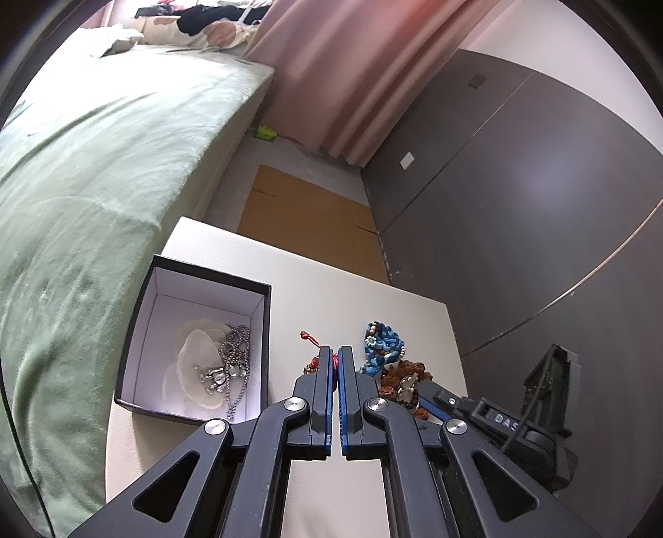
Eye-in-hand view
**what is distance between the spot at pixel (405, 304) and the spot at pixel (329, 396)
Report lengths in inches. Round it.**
Roughly 12 inches.

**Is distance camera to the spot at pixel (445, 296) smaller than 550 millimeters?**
No.

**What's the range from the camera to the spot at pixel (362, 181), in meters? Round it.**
1.54 meters.

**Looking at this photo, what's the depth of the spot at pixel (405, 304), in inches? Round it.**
Estimated at 14 inches.

